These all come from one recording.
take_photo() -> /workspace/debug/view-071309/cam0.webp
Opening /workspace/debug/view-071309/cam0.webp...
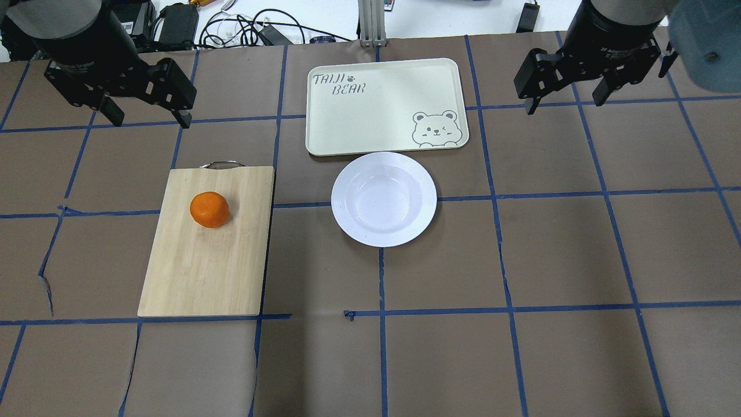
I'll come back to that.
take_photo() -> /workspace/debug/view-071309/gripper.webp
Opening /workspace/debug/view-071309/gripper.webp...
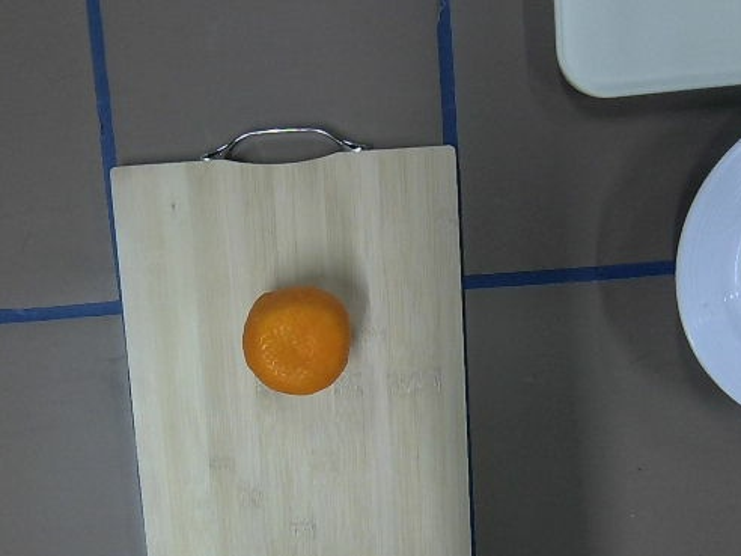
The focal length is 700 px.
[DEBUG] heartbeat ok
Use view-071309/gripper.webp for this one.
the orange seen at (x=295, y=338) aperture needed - 69 millimetres.
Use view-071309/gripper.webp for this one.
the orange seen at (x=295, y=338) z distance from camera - 431 millimetres.
